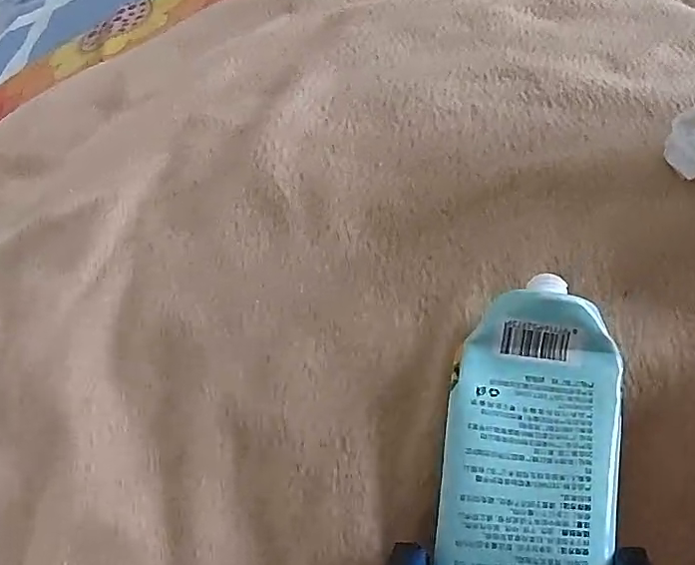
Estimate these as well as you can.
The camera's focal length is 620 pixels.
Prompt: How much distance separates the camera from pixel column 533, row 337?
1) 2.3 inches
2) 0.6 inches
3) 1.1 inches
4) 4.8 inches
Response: 4

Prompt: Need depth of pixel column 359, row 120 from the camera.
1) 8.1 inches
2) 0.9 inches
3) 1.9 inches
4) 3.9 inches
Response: 1

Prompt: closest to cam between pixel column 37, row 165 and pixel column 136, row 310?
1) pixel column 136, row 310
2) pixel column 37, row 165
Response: 1

